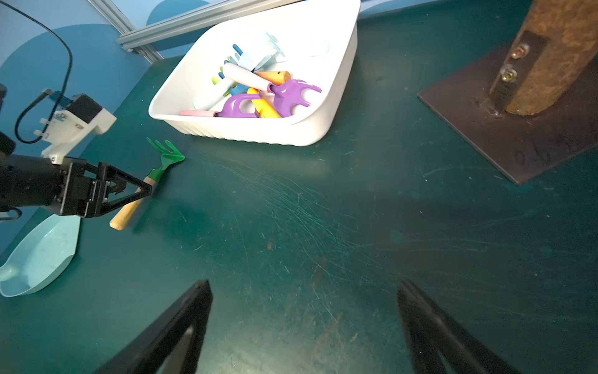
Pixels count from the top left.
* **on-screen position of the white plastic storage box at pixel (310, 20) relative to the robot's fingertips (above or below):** Above.
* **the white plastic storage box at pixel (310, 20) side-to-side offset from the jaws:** Right 0.7 inches.
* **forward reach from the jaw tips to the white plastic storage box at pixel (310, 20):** 15.5 inches.
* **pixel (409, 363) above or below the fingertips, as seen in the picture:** Below.
